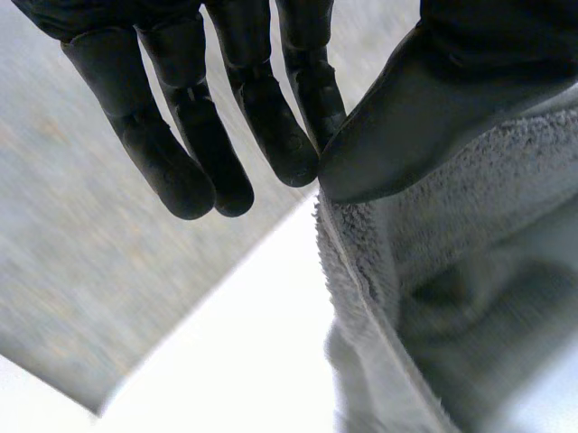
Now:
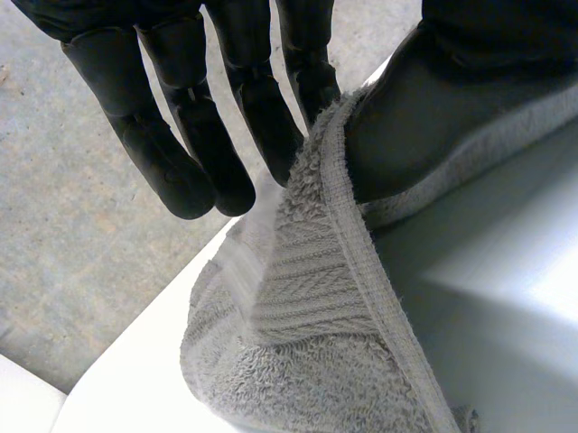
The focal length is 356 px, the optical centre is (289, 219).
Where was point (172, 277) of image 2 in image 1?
[194, 308]
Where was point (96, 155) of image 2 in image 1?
[129, 197]
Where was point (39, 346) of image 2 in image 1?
[72, 371]
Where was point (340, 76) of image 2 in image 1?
hidden
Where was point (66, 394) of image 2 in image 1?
[95, 413]
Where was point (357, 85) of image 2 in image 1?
hidden
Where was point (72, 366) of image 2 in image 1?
[101, 388]
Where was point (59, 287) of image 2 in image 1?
[92, 317]
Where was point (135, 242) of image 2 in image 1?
[163, 276]
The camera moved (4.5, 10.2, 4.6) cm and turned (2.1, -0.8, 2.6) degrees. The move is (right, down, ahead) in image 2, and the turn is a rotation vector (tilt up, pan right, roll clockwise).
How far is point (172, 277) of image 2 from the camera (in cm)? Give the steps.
Match in image 1: (194, 308)
Lens distortion: small
Without the rotation = (194, 308) rotated by (-2.1, 0.8, -2.6) degrees = (203, 326)
Parallax in y = 326 - 277 = 49 px
Pixels from centre = 326 - 219 = 107 px
Depth = (focal length * move down - pixels from centre * move ahead) / parallax = (356 * 10.2 - 107 * 4.6) / 49 = (3631.2 - 492.2) / 49 = 3139 / 49 = 64.1 cm
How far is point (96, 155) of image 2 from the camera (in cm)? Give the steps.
Match in image 1: (129, 197)
Lens distortion: small
Without the rotation = (129, 197) rotated by (-2.1, 0.8, -2.6) degrees = (135, 217)
Parallax in y = 217 - 155 = 62 px
Pixels from centre = 217 - 219 = -2 px
Depth = (focal length * move down - pixels from centre * move ahead) / parallax = (356 * 10.2 - (-2) * 4.6) / 62 = (3631.2 - (-9.2)) / 62 = 3640.4 / 62 = 58.7 cm
